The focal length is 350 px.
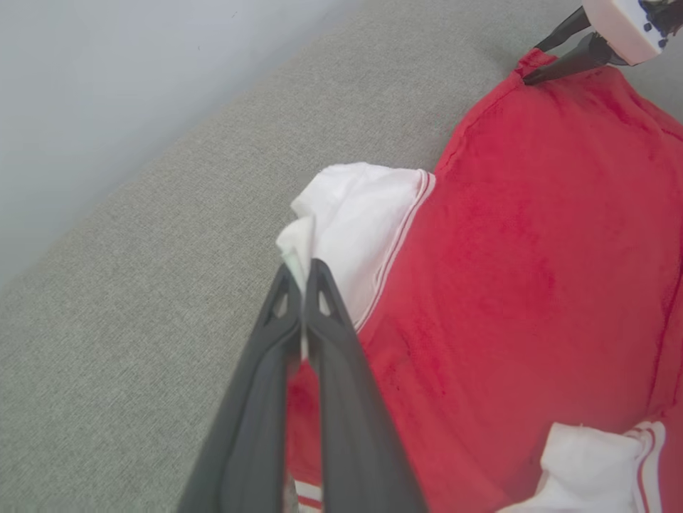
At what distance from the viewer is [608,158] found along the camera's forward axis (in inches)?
11.95

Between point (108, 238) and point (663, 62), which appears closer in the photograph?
point (108, 238)

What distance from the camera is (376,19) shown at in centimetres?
40.9

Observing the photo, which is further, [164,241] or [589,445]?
[164,241]

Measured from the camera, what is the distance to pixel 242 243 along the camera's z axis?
0.859 ft

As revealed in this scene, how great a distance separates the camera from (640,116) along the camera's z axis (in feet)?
1.07

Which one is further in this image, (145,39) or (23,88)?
(145,39)

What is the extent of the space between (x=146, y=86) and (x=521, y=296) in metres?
0.46

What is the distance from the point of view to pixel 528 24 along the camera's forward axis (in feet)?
1.29

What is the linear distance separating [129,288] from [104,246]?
0.05 m

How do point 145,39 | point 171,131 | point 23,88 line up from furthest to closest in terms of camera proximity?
point 171,131 > point 145,39 > point 23,88

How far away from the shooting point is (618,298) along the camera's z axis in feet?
0.83

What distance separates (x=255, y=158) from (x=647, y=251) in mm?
322

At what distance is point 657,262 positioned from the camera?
10.58 inches

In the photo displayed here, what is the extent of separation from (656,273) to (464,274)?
0.15m

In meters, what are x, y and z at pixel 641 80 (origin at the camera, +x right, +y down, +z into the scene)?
(0.310, -0.181, 0.360)

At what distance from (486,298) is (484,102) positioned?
0.19 metres

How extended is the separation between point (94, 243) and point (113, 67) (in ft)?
0.75

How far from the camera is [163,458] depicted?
0.655ft

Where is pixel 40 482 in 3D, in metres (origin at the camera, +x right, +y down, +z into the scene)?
(-0.180, 0.136, 0.193)

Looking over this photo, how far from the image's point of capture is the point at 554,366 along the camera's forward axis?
230 millimetres

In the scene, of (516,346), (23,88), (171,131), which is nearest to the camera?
(516,346)

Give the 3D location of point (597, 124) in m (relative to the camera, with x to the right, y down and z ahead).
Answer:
(0.233, -0.120, 0.321)
